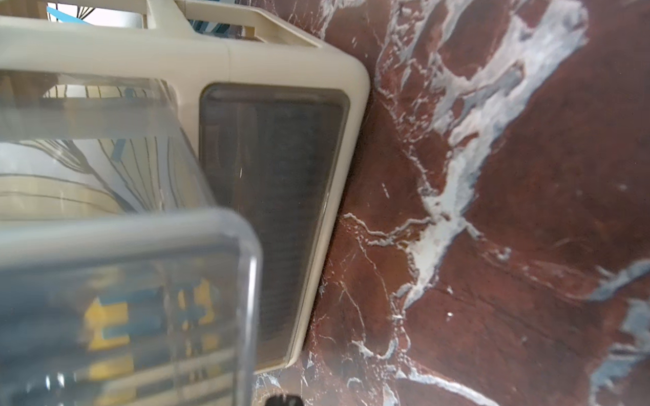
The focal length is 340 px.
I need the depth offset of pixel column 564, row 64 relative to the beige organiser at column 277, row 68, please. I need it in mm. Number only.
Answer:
-41
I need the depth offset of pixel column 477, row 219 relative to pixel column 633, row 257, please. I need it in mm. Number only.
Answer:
35
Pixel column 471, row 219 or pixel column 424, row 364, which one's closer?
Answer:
pixel column 471, row 219
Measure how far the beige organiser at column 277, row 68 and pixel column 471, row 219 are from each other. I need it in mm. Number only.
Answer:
90
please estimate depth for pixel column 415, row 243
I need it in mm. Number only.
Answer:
150
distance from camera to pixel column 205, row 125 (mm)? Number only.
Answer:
134
